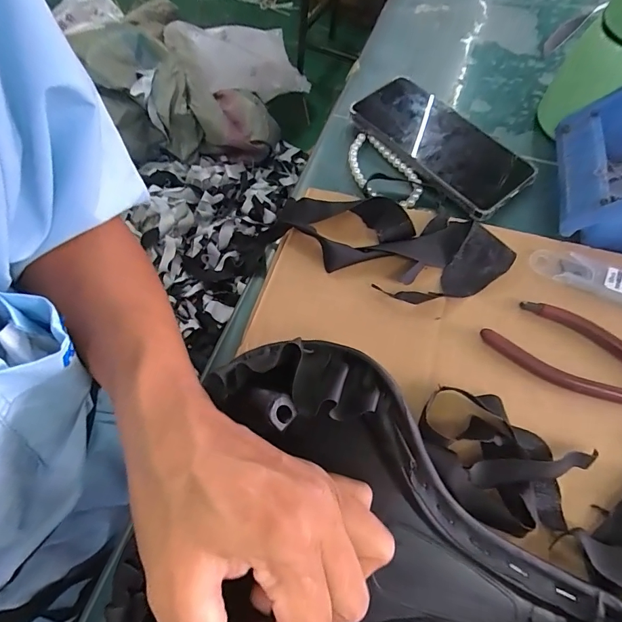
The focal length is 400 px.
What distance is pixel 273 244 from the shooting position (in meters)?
0.327

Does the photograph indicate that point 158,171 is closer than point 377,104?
No

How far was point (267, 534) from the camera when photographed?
0.467 ft

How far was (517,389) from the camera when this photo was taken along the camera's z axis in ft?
0.839

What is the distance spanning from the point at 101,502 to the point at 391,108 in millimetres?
440

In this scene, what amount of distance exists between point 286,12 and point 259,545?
8.034ft

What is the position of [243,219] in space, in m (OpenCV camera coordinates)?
(-0.192, -0.263, 1.138)

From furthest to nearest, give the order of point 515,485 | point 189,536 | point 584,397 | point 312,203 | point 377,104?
point 377,104 > point 312,203 > point 584,397 > point 515,485 > point 189,536

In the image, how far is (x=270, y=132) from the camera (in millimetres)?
1329

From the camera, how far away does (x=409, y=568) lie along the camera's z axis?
0.609 feet

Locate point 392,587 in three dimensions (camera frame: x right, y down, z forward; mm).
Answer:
(37, 126, 181)

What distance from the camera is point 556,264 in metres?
0.294

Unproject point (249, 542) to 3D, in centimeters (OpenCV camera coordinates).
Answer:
(-2.2, 8.2, 14.1)

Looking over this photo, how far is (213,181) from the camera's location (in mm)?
1252

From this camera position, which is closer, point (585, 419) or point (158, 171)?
point (585, 419)

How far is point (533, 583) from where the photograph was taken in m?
0.183

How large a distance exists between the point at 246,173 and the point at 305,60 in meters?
0.709

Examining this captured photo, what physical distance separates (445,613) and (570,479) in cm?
11.1

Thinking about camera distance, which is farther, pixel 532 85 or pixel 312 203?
pixel 532 85

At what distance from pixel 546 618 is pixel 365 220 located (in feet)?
0.841

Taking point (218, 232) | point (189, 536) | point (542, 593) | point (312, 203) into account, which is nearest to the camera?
point (189, 536)

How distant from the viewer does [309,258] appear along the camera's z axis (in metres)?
0.305

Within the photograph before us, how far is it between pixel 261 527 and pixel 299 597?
0.029m
